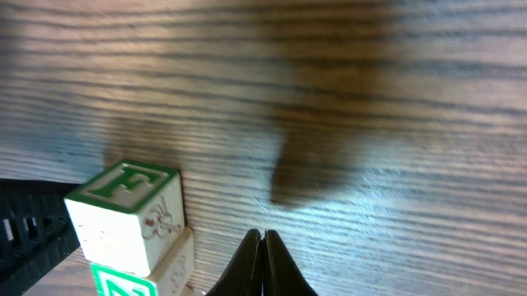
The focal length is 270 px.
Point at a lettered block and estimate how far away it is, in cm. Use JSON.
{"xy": [125, 206], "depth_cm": 9.0}
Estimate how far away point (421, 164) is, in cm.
8.3
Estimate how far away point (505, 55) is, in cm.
6.6
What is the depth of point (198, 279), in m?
0.141
